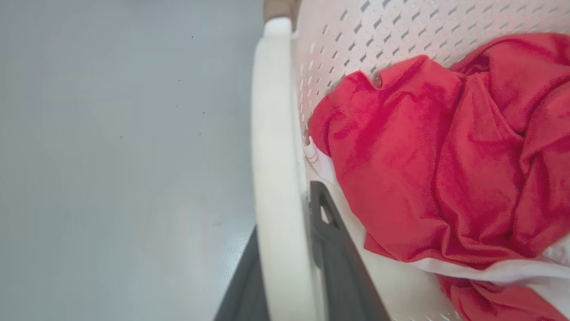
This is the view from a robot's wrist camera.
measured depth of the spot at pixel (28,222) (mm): 229
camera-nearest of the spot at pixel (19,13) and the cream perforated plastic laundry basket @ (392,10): cream perforated plastic laundry basket @ (392,10)
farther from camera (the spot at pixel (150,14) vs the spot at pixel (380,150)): spot at pixel (150,14)
